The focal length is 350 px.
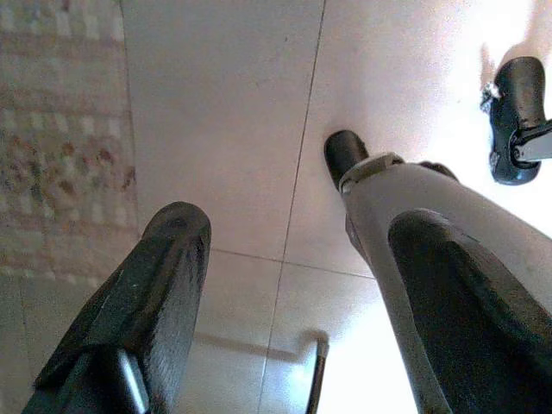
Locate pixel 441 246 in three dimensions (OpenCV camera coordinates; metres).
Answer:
(0.037, 0.009, 0.078)

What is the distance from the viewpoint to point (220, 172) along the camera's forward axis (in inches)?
24.58

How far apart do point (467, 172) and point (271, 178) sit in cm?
33.3

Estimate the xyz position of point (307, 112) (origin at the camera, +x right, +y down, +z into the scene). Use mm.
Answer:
(47, -157, 577)

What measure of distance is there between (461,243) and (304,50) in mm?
536

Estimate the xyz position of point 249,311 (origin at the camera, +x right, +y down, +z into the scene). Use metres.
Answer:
(-0.060, 0.215, 0.709)

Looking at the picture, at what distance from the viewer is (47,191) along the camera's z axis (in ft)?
2.221

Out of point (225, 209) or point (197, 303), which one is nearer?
point (197, 303)

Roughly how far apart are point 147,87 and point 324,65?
302mm

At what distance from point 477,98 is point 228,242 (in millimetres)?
490

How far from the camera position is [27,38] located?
584 millimetres

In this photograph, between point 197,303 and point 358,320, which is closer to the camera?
point 197,303

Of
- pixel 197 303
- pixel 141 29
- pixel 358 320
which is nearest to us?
pixel 197 303

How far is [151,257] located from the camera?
7.0cm

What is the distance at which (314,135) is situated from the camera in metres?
0.586

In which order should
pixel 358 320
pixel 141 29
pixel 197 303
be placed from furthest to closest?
pixel 358 320
pixel 141 29
pixel 197 303

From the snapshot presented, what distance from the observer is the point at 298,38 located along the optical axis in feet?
1.779

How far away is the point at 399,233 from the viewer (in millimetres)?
103

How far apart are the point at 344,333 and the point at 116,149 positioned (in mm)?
564

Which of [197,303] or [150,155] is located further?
[150,155]

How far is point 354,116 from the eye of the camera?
1.871 feet

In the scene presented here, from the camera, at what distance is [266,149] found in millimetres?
603

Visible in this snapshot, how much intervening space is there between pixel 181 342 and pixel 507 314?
6.3 centimetres
